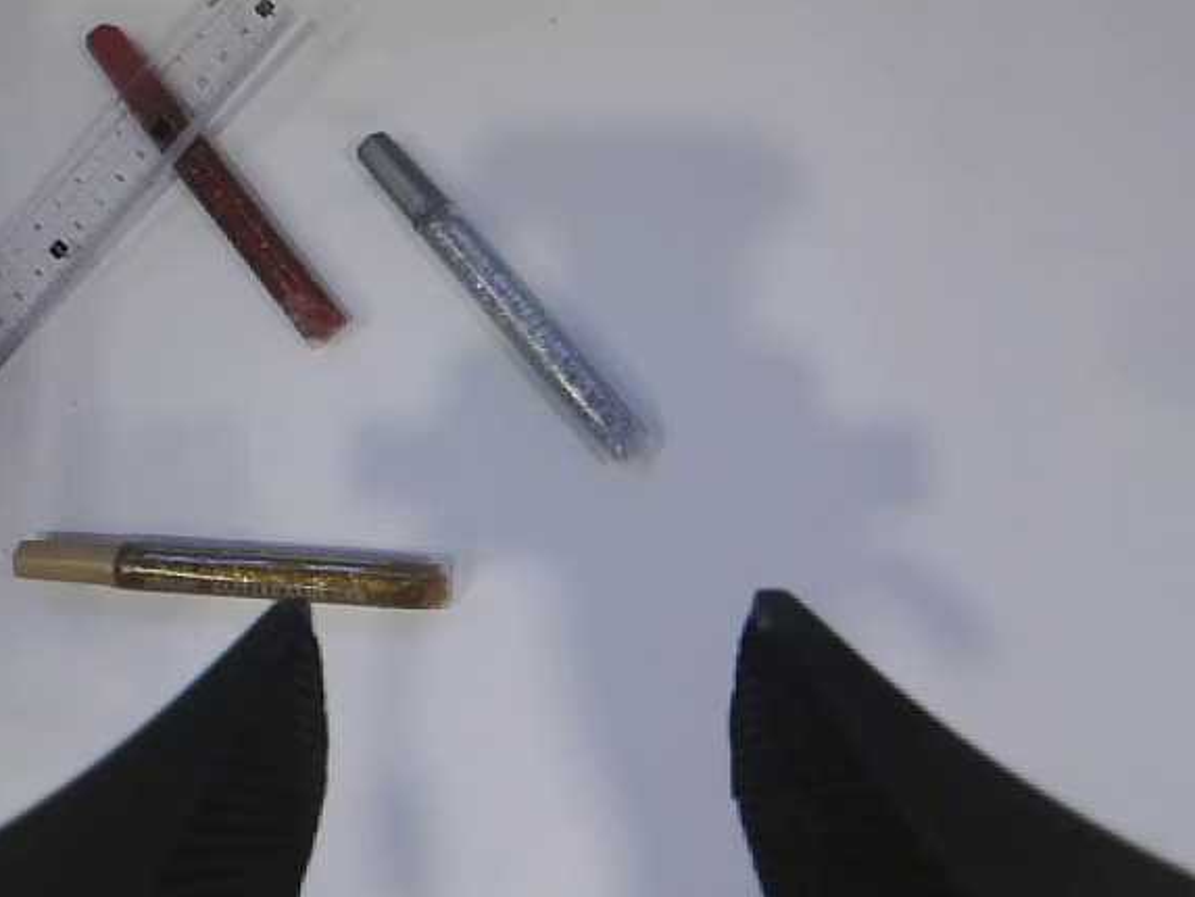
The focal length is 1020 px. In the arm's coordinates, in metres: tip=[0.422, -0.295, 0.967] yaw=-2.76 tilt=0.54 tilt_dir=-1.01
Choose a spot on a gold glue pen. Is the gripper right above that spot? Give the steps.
Gold glue pen: pixel (236, 572)
Where the gripper would land: (577, 556)
Gap right in the picture ≈ -0.099 m
Gap up in the picture ≈ -0.003 m
Picture right, in the arm's axes = (cos(yaw), sin(yaw)) = (cos(-2.76), sin(-2.76)) = (-0.928, -0.372)
Picture up, in the arm's axes = (-sin(yaw), cos(yaw)) = (0.372, -0.928)
Move = gap right × picture right + gap up × picture up = -0.099 × (-0.928, -0.372) + (-0.003) × (0.372, -0.928) = (0.091, 0.040) m
Goal = tip + move = (0.422, -0.295) + (0.091, 0.040) = (0.513, -0.255) m
Distance to move = √(0.091² + 0.040²) = 0.099 m
Lined up (within 0.02 m)? 0.099 ≥ 0.02, so no
